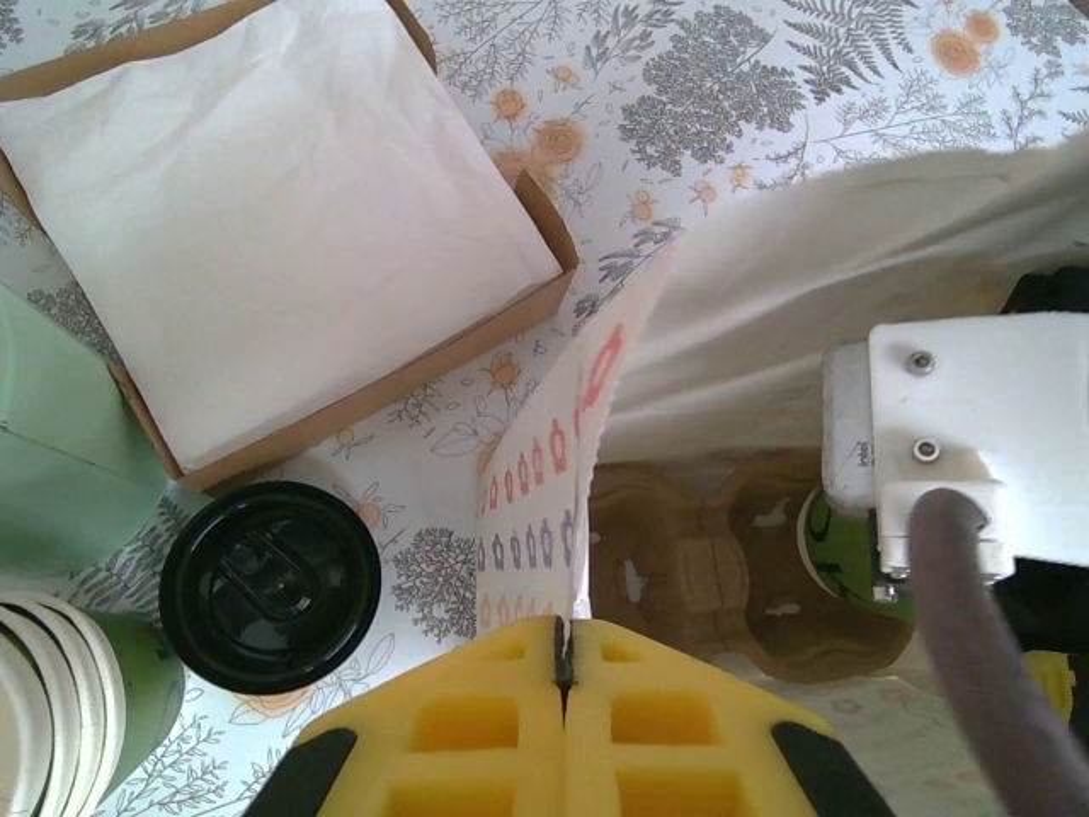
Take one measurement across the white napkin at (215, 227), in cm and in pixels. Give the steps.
Real span ~ 19.4 cm
Opposite edges: (91, 298), (446, 96)
Span in the image = sqrt((446 - 91)**2 + (298 - 96)**2) = 408 px
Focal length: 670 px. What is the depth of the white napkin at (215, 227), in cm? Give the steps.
Depth = focal length * real span / span in the image = 670 * 19.4 / 408 = 31.9 cm
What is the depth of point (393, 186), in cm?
33.2
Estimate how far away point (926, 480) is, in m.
0.135
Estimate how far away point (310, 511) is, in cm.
29.9
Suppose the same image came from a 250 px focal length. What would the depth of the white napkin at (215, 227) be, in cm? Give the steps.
Depth = focal length * real span / span in the image = 250 * 19.4 / 408 = 11.9 cm
